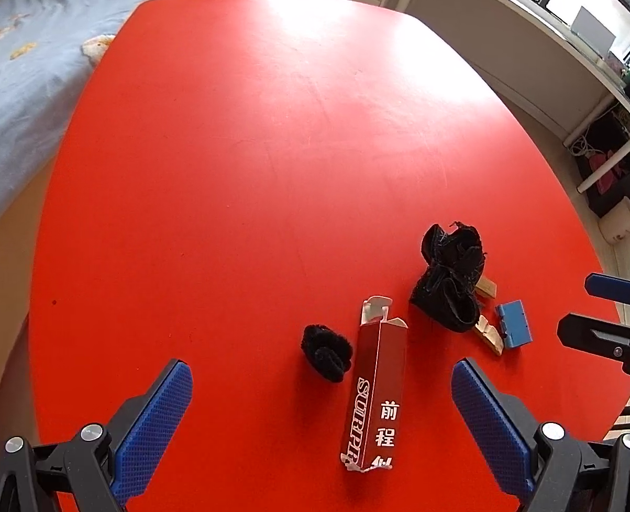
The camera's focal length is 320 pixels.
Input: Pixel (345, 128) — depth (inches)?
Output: roughly 10.1in
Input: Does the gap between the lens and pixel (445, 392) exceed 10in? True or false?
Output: false
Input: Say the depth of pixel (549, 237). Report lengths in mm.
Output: roughly 261mm
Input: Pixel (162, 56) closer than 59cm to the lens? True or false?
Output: true
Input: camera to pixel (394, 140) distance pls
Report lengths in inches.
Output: roughly 10.3in
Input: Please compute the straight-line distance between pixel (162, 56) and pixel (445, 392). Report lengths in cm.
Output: roughly 38.8cm
